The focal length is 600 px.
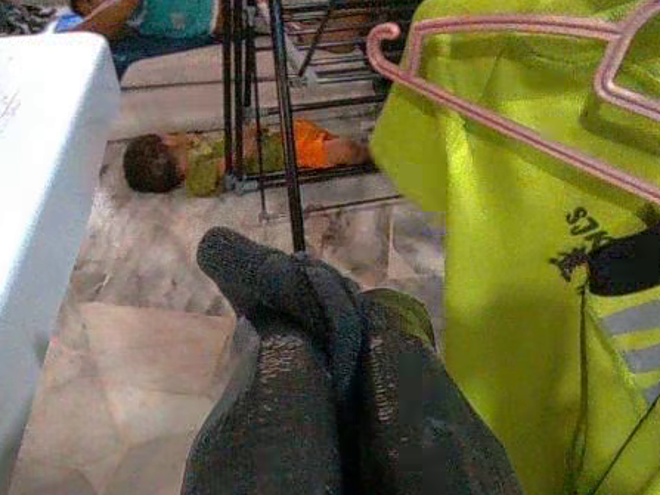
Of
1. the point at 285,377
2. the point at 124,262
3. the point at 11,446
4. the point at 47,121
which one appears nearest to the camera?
the point at 285,377

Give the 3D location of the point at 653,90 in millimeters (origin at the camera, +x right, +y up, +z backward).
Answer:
(166, 80, -328)

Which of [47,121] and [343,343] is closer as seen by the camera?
[343,343]

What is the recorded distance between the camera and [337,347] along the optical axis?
72 mm

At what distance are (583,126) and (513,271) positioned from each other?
0.108 meters

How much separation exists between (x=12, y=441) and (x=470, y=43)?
0.346 metres

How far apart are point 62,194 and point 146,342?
85.4 centimetres

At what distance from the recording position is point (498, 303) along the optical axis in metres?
0.440

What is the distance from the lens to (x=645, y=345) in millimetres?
381

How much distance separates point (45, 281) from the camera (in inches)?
8.61

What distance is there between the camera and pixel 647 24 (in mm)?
322

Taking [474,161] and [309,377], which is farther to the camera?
[474,161]

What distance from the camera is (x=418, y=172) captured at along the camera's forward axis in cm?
44.4

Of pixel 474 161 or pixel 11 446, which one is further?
pixel 474 161

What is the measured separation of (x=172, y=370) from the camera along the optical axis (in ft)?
3.307

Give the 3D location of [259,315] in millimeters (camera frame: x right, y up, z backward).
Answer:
(-10, -9, -81)

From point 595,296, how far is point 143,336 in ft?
2.793

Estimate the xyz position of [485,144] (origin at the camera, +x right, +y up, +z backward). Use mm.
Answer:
(100, 67, -406)

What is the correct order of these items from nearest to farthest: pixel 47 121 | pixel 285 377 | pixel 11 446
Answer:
1. pixel 285 377
2. pixel 11 446
3. pixel 47 121

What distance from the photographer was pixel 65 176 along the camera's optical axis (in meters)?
0.258

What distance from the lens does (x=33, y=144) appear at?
0.263 metres

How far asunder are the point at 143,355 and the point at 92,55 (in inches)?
30.41

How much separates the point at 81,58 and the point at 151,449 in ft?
2.301
